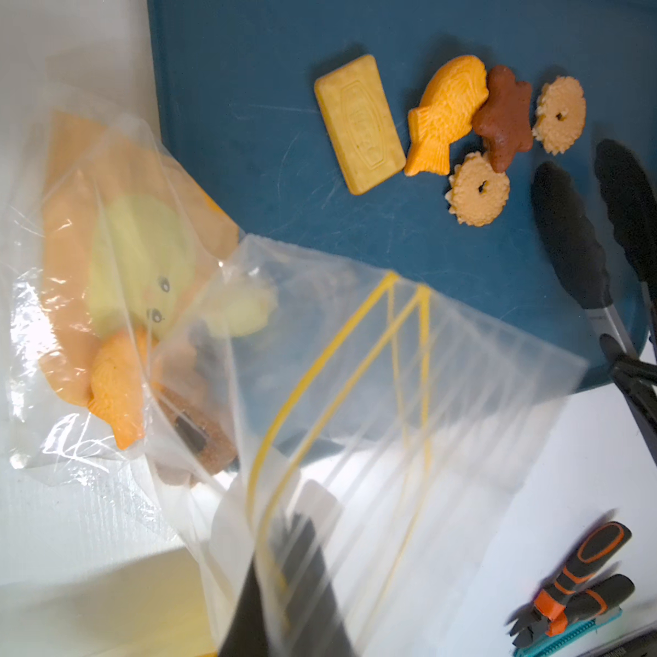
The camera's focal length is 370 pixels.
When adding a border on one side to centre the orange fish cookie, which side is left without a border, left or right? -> Right
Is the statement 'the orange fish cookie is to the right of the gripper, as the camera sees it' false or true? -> False
